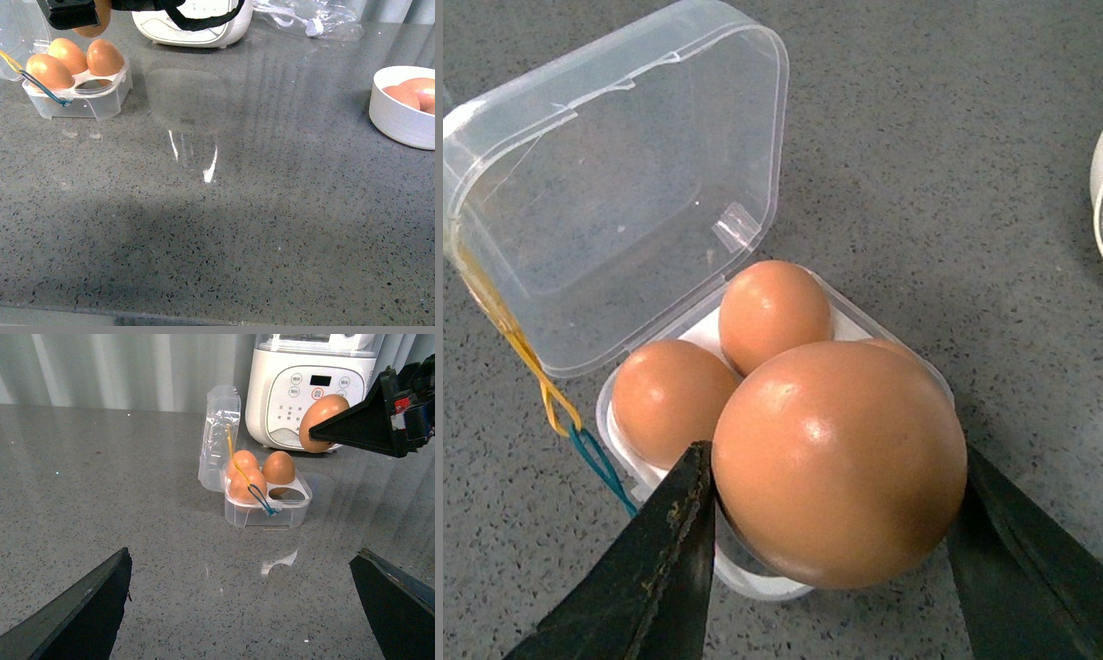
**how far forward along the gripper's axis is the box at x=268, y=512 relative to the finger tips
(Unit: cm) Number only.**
17

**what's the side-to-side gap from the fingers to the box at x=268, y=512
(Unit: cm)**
right by 5

